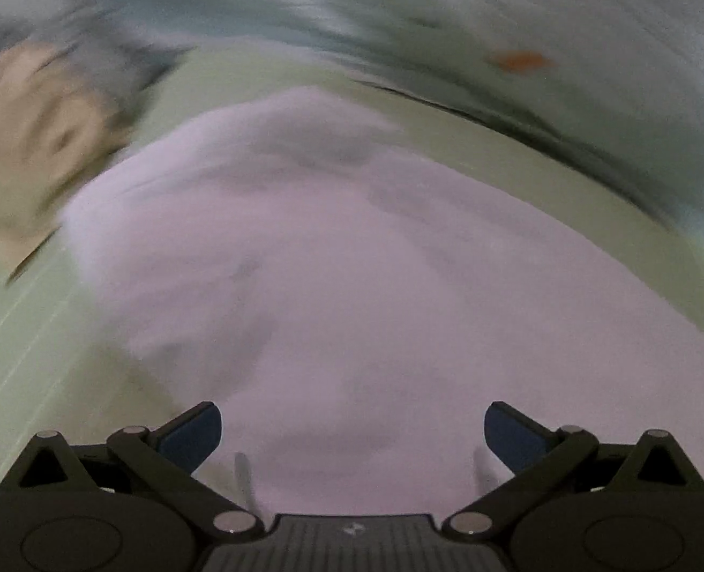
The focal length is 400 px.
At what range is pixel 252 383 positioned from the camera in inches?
8.23

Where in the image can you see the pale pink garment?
(380, 270)

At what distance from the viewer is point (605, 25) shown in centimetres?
31.7

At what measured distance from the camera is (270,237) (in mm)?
279

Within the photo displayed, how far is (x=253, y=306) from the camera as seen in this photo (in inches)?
9.45

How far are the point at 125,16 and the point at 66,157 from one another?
1.502 feet

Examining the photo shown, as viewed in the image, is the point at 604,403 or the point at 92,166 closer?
the point at 604,403

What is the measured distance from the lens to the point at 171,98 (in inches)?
15.74

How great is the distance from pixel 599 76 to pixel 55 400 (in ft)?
1.994

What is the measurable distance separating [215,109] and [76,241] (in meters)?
0.218

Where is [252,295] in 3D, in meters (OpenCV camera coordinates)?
(-0.062, 0.005, 0.245)

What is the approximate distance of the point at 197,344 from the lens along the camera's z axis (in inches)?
8.83

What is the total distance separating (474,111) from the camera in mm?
485

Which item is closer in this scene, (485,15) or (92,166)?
(92,166)

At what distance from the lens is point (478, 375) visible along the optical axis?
0.225 meters

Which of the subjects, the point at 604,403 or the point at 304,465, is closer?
the point at 304,465

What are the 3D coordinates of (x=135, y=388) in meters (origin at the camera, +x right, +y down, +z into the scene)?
(-0.127, 0.059, 0.204)

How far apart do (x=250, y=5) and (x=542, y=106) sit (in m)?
0.432
